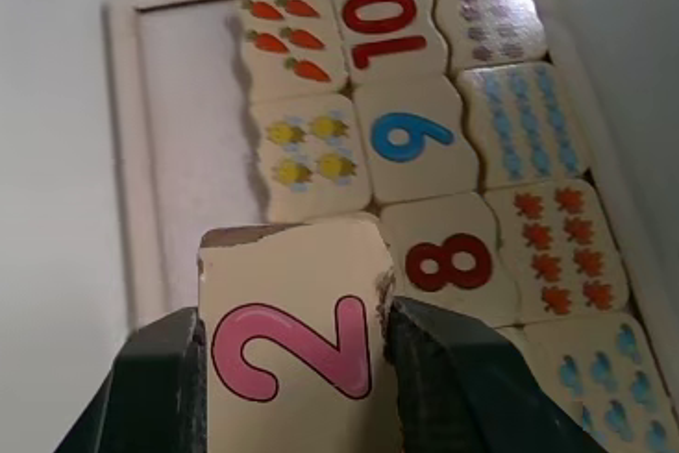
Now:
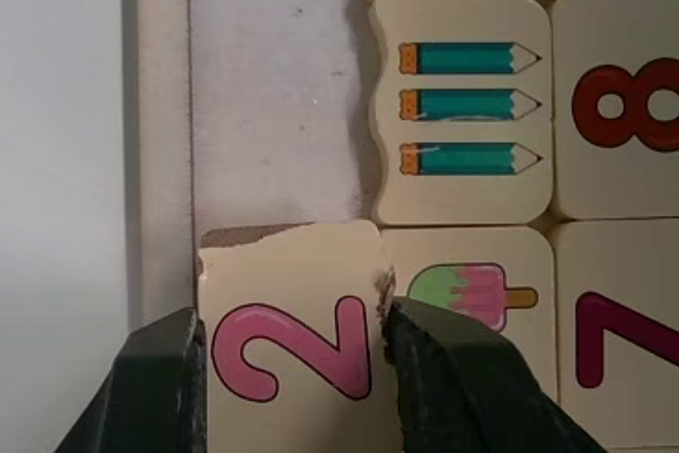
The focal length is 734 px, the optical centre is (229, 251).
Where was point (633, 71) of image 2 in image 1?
[439, 244]
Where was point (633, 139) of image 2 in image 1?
[448, 284]
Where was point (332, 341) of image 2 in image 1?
moved
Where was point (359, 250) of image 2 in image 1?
moved
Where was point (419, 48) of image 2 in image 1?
hidden
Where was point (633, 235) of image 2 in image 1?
hidden
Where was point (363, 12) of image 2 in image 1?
hidden
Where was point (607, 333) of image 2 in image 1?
hidden
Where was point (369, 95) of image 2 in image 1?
hidden
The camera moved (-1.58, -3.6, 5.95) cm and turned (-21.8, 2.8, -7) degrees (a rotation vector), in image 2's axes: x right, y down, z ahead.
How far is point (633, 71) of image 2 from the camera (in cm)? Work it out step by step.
In image 1: (439, 244)
Lens distortion: small
With the camera's turn undone = (439, 244) rotated by (21.8, -2.8, 7) degrees = (431, -22)
Disparity in x = 431 − 633 = -202 px
Pixels from centre = 431 − 229 = 202 px
Depth = (focal length × move right − pixels from centre × move ahead) ÷ disparity = (734 × (-1.58) − 202 × 5.95) ÷ (-202) = (-1159.72 − 1201.9) ÷ (-202) = -2361.62 ÷ (-202) = 11.7 cm
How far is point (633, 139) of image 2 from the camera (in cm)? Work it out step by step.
In image 1: (448, 284)
Lens distortion: small
With the camera's turn undone = (448, 284) rotated by (21.8, -2.8, 7) degrees = (431, 24)
Disparity in x = 431 − 633 = -202 px
Pixels from centre = 431 − 229 = 202 px
Depth = (focal length × move right − pixels from centre × move ahead) ÷ disparity = (734 × (-1.58) − 202 × 5.95) ÷ (-202) = (-1159.72 − 1201.9) ÷ (-202) = -2361.62 ÷ (-202) = 11.7 cm
